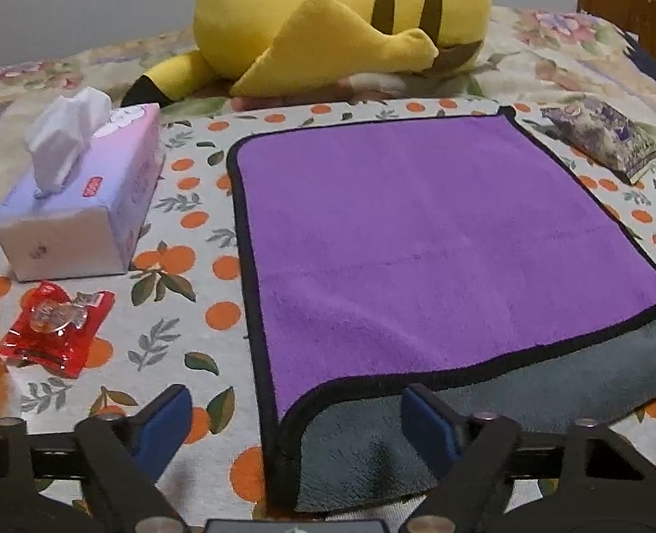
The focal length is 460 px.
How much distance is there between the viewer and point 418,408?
0.128m

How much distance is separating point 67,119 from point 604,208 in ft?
1.335

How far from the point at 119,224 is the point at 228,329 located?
99 millimetres

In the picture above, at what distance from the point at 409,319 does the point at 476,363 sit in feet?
0.162

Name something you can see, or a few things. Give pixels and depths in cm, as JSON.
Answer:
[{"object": "tissue box", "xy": [83, 204], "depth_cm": 24.6}, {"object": "purple towel", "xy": [424, 241], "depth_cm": 30.0}, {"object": "orange-dotted cloth", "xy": [195, 204], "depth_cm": 34.0}]

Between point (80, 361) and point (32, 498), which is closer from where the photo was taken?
point (32, 498)

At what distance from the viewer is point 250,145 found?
39.7 centimetres

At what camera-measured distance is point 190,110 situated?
51.0 cm

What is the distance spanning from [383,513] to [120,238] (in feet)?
0.714

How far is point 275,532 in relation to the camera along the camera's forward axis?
58 millimetres

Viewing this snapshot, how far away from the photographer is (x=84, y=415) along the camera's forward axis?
204mm

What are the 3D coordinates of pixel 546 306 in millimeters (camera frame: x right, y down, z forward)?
(134, 23, 259)

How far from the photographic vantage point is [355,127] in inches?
16.63

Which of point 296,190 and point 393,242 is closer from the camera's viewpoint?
point 393,242

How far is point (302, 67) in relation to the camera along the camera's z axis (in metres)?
0.462

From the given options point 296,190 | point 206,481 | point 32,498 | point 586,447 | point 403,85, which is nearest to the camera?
point 32,498

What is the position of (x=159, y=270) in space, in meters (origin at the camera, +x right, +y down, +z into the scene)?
(-0.108, 0.002, 0.283)

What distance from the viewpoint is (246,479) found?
0.610 feet
